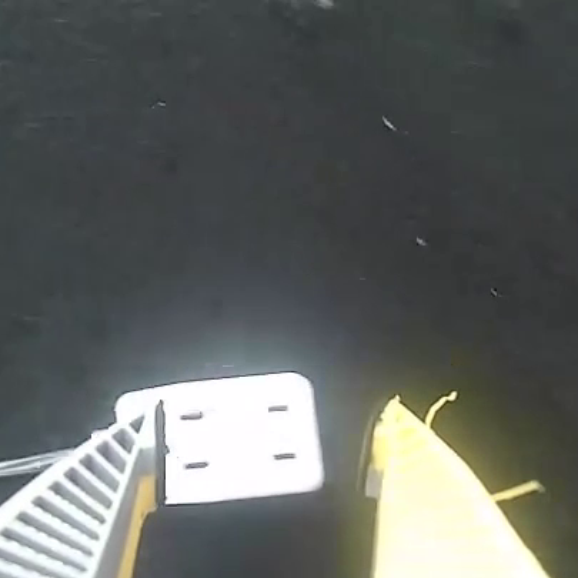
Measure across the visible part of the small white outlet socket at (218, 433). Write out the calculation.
Actual size ~ 3.1 cm
Edges: (212, 380), (226, 500)
Size in the image = sqrt((226 - 212)**2 + (500 - 380)**2) = 121 px
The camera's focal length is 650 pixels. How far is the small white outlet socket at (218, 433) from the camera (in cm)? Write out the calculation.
Depth = focal length * actual size / size in the image = 650 * 3.1 / 121 = 16.7 cm
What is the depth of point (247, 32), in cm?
22.6
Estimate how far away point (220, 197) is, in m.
0.207
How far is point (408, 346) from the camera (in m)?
0.199
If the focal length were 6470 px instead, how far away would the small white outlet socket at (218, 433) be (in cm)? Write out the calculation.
Depth = focal length * actual size / size in the image = 6470 * 3.1 / 121 = 165.8 cm
